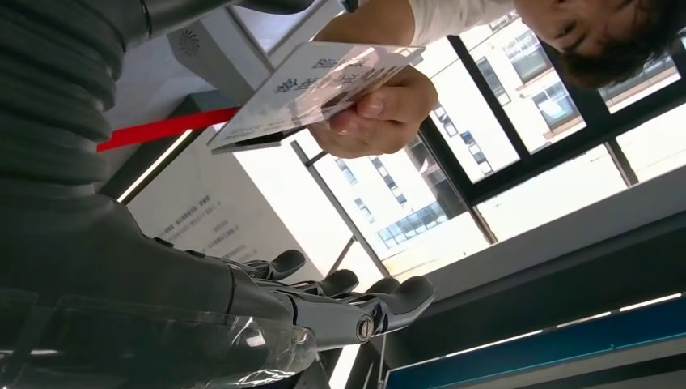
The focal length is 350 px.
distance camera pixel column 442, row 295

306.9 cm

